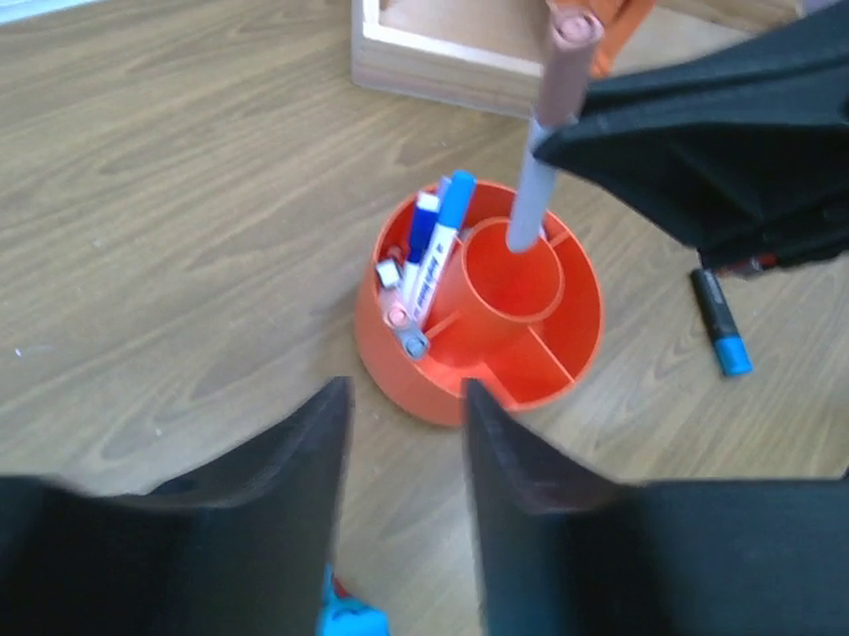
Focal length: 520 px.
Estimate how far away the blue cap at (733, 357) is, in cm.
45.5
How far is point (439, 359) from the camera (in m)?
0.36
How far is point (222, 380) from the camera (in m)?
0.34
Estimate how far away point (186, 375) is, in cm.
33.0
